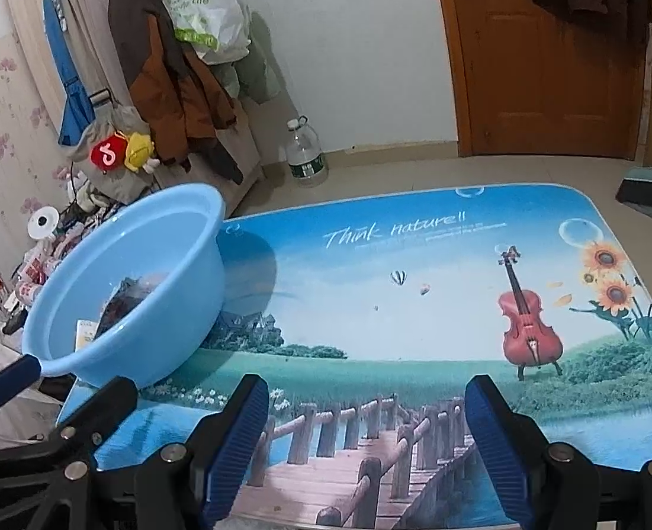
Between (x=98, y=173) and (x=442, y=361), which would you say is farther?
(x=98, y=173)

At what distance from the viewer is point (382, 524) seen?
17.4 cm

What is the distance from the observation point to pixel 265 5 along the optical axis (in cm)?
127.6

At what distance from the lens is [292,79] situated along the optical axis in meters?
1.519

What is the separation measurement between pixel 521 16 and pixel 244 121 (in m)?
1.348

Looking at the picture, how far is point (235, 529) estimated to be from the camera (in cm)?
25.2

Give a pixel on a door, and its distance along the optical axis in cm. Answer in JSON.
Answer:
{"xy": [542, 25], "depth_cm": 102.7}

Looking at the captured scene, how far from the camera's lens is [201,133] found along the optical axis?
1107 millimetres

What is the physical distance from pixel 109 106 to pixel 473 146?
4.886 ft

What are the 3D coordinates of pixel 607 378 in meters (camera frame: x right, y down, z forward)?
(0.199, 0.080, 0.191)

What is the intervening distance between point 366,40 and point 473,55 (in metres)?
0.450

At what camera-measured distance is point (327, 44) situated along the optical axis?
4.475 feet

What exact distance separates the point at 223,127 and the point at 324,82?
563 millimetres

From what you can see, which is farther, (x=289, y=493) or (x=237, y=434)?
(x=289, y=493)

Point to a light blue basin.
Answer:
(187, 245)

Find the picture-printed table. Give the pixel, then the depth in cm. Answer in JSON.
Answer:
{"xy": [424, 292], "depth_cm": 30.9}

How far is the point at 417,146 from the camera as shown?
5.260ft

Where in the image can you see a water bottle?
[305, 153]

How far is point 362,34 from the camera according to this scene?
129.9 centimetres

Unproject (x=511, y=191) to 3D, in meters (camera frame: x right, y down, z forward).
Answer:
(0.221, -0.092, 0.388)

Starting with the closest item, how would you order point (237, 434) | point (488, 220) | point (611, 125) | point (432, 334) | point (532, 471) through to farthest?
point (532, 471) → point (237, 434) → point (432, 334) → point (488, 220) → point (611, 125)
